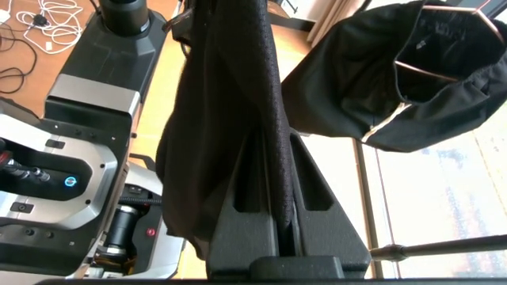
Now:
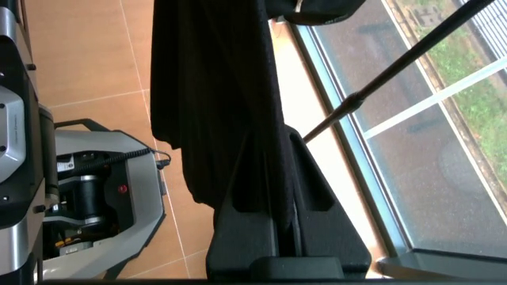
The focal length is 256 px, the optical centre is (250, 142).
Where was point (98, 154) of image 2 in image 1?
[144, 191]
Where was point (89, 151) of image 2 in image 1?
[139, 186]
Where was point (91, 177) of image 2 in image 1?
[130, 210]
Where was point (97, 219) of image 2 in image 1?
[118, 251]
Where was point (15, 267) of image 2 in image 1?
out of view
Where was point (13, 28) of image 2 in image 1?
[136, 107]
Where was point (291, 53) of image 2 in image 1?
[347, 152]
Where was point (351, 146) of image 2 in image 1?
[383, 269]
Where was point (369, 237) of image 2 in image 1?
out of view
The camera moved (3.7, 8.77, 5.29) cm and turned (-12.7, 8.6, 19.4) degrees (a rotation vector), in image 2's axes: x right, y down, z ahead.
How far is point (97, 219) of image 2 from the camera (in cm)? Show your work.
Match in image 1: (118, 251)
Lens distortion: small
Corrected for the turn = (118, 251) rotated by (12.7, -8.6, -19.4) degrees = (116, 238)
Disparity in x = 116 − 97 = 19 px
Pixels from centre = 116 − 250 = -134 px
Depth = (focal length × move right − pixels from centre × move ahead) ÷ disparity = (256 × 3.7 − (-134) × 5.29) ÷ 19 = (947.2 − (-708.86)) ÷ 19 = 1656.06 ÷ 19 = 87.2 cm
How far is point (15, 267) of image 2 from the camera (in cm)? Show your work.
Match in image 1: out of view, so can't triangulate
Depth by eye ≈ 27.8 cm
